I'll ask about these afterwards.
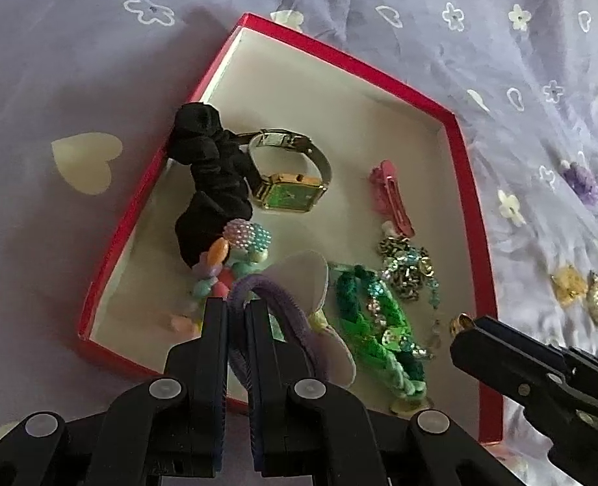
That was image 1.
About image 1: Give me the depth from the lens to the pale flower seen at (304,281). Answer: 5 in
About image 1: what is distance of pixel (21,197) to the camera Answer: 6 in
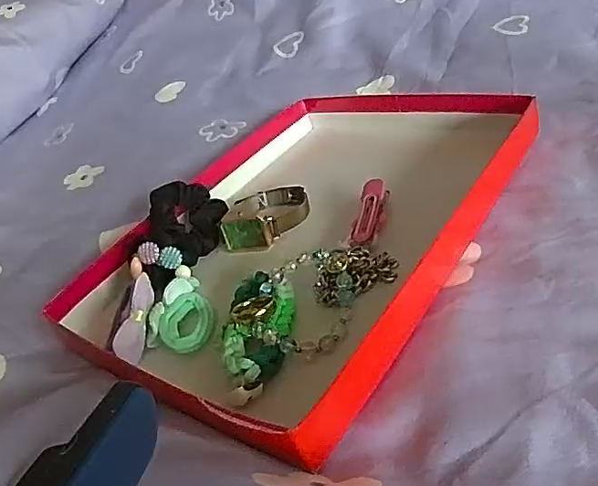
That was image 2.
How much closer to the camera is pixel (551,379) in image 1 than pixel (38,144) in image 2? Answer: 20 in
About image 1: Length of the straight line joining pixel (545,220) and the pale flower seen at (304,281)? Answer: 15 in
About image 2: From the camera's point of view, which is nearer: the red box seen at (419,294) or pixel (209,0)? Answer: The red box seen at (419,294)
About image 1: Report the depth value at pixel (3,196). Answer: 6 in
